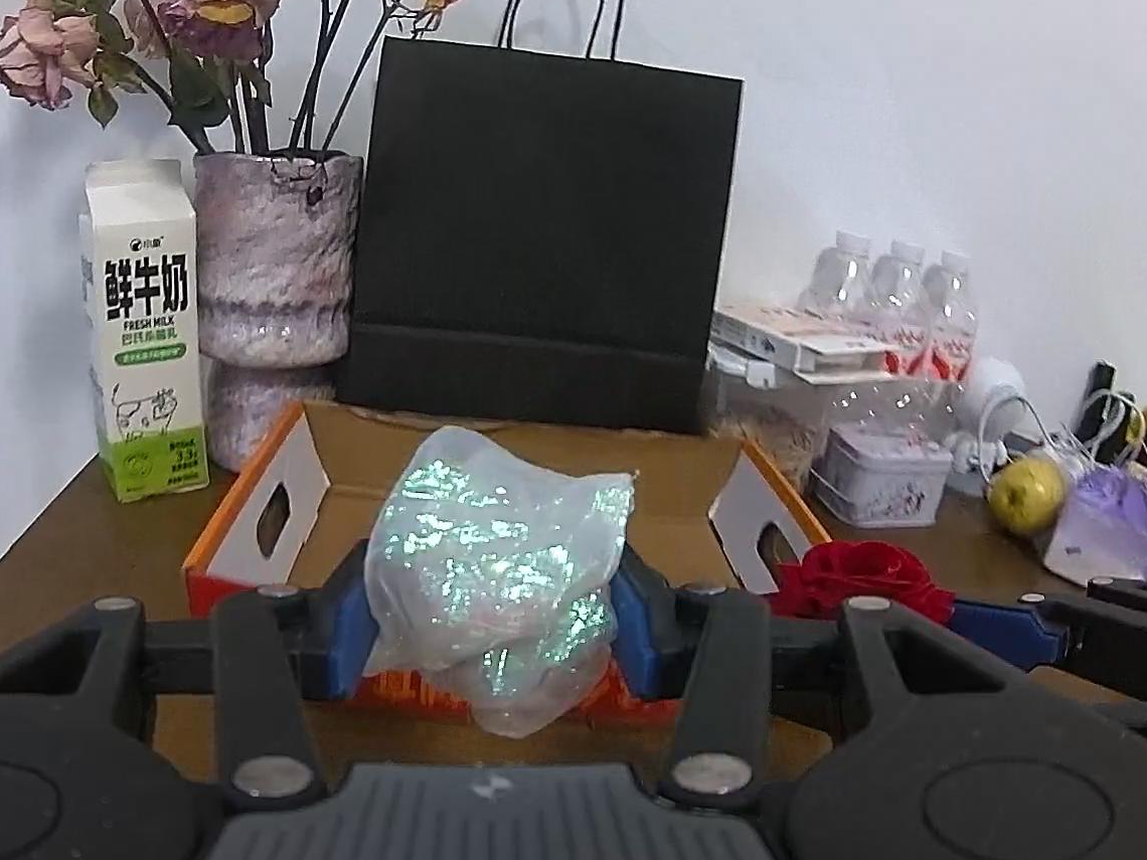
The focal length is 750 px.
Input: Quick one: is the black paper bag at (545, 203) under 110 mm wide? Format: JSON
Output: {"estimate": false}
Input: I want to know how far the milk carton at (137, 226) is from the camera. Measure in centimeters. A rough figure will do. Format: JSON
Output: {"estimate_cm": 44}
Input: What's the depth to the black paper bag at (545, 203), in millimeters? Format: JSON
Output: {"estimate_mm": 503}
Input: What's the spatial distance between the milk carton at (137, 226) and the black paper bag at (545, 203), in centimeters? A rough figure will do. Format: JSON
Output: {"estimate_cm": 27}
